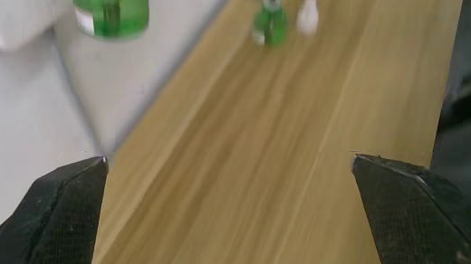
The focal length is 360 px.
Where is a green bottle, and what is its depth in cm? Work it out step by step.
Pixel: (112, 6)
Edges: (75, 5), (148, 5)
Apparent size = 148 - 75 = 73 px
Physical size ≈ 3.7 cm
Depth = focal length · physical size / apparent size = 360 · 3.7 / 73 = 18.2 cm
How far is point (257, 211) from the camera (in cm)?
33.2
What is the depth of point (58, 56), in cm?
26.7
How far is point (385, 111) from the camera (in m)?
0.381
